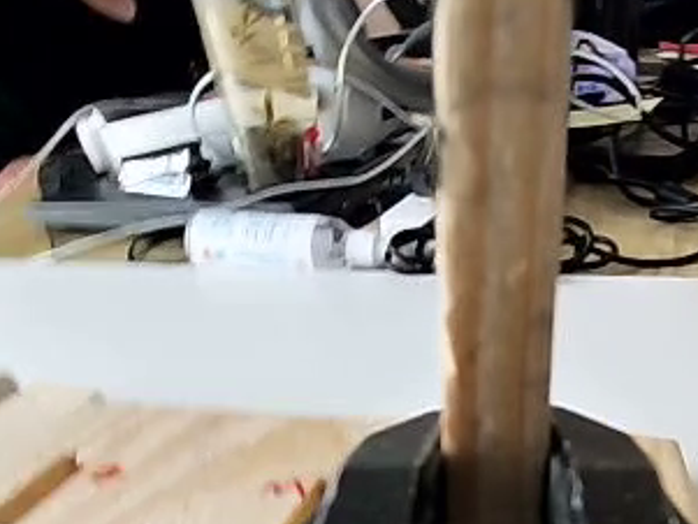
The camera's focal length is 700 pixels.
Is it the case that the spot at pixel <557, 22> is closer to the camera than the spot at pixel <147, 158>?
(1) No (2) Yes
=> 2
Work out whether the thin wooden strip seen at <504, 202> or the spot at pixel <186, 188> is the more distant one.
(1) the thin wooden strip seen at <504, 202> (2) the spot at pixel <186, 188>
=> 2
how far apart the thin wooden strip seen at <504, 202> and the spot at pixel <541, 432>
(1) 3.8 cm (2) 2.7 cm
=> 2
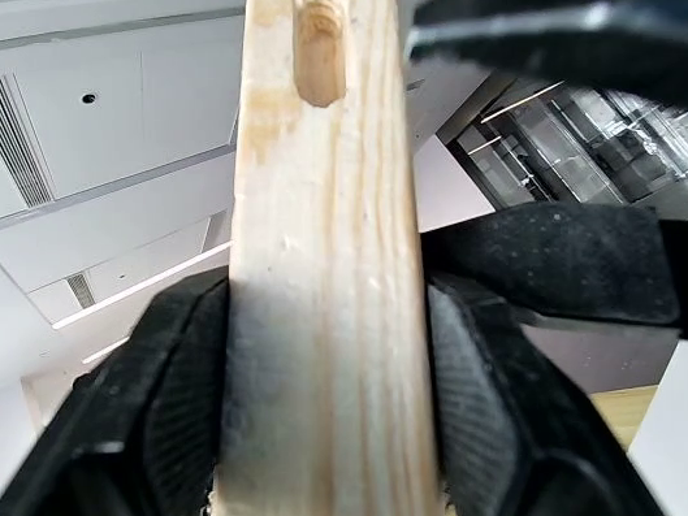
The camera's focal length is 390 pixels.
Work out whether the spot at pixel <288, 87> or the spot at pixel <458, 294> is the more distant one.
(1) the spot at pixel <458, 294> (2) the spot at pixel <288, 87>
=> 2
how far apart the lifted leg seen at <324, 204> and the spot at pixel <256, 334>
(1) 19.7 cm (2) 10.7 cm (3) 5.8 cm (4) 3.1 cm
=> 4
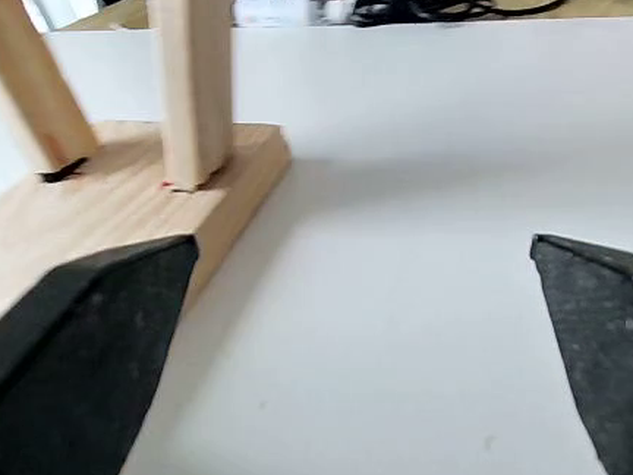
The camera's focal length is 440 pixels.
Work out whether the seat board seen at <115, 208> or the leg seen at <188, 3> is the more distant one.
(1) the seat board (2) the leg
=> 1
how far apart the seat board seen at <115, 208> and the spot at pixel <286, 226>
(1) 4.0 cm (2) 8.4 cm (3) 17.5 cm (4) 36.5 cm
=> 2
